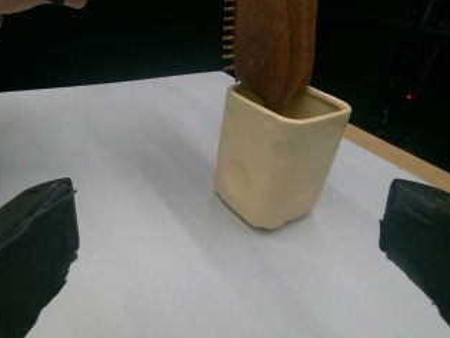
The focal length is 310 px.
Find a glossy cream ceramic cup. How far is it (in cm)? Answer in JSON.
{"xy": [277, 149], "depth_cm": 22.3}
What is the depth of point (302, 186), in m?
0.252
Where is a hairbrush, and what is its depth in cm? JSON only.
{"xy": [269, 22], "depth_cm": 22.6}
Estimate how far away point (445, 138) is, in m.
1.409
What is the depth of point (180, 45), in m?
0.757
